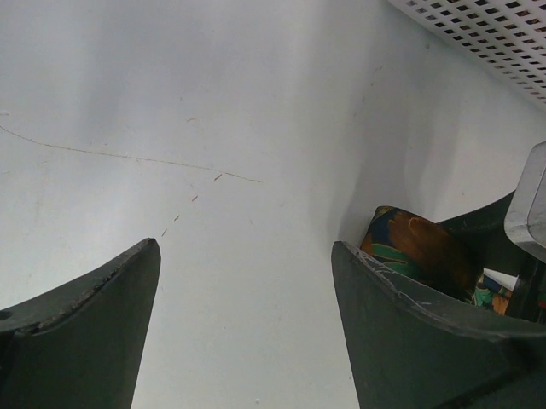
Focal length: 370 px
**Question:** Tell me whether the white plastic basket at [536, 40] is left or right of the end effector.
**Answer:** right

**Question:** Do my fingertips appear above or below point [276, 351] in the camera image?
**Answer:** above

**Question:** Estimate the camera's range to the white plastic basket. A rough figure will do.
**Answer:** 245 mm

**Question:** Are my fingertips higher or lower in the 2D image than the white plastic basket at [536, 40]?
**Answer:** lower

